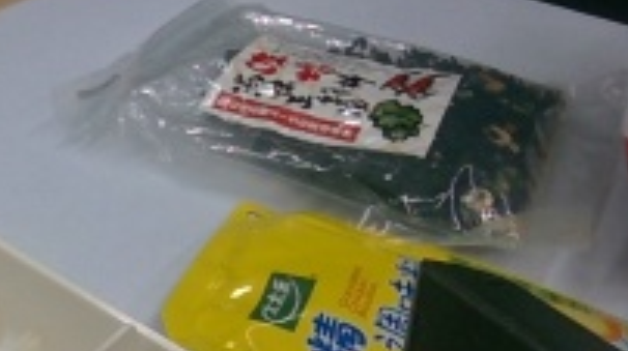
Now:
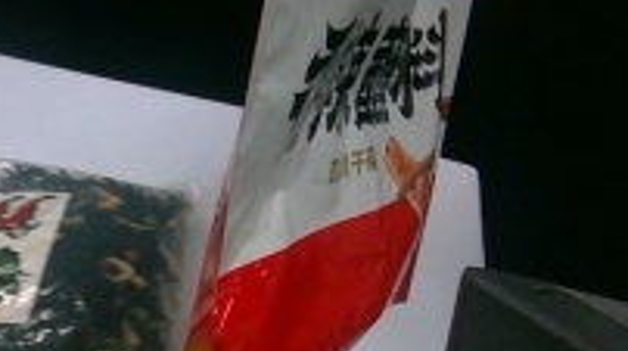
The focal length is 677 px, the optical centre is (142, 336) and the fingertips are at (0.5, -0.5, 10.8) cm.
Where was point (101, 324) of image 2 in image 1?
[480, 170]
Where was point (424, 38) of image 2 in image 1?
out of view
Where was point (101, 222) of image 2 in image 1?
[487, 99]
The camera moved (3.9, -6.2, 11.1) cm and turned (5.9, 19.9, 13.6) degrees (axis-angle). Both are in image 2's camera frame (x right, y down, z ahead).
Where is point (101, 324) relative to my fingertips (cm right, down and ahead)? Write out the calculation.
Same point in image 1: (480, 170)
Lens distortion: small
Corrected for the turn = (480, 170) rotated by (-5.9, -19.9, -13.6) degrees = (184, 214)
Parallax in y = 214 - 324 = -110 px
Pixels from centre = 214 - 336 = -122 px
Depth = (focal length × move down - pixels from centre × move ahead) / parallax = (677 × (-6.2) - (-122) × 11.1) / (-110) = (-4197.4 - (-1354.2)) / (-110) = -2843.2 / (-110) = 25.8 cm
Right of the camera = (x - centre x) × depth / focal length = (101 - 142) × 25.8 / 677 = -1.6 cm
Down from the camera = (y - centre y) × depth / focal length = (324 - 336) × 25.8 / 677 = -0.5 cm
From the fingertips = (right, down, depth) - fingertips = (-1.6, -0.5, 25.8) - (0.5, -0.5, 10.8) = (-2.1, 0.0, 15.0) cm
Between the fingers? no
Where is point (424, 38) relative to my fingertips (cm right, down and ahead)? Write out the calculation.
Same point in image 1: out of view, so can't triangulate
Depth by eye ≈ 16.2 cm
Right of the camera = (x - centre x) × depth / focal length = (424 - 142) × 16.2 / 677 = 6.7 cm
Down from the camera = (y - centre y) × depth / focal length = (38 - 336) × 16.2 / 677 = -7.1 cm
From the fingertips = (right, down, depth) - fingertips = (6.7, -7.1, 16.2) - (0.5, -0.5, 10.8) = (6.2, -6.6, 5.4) cm
Between the fingers? no
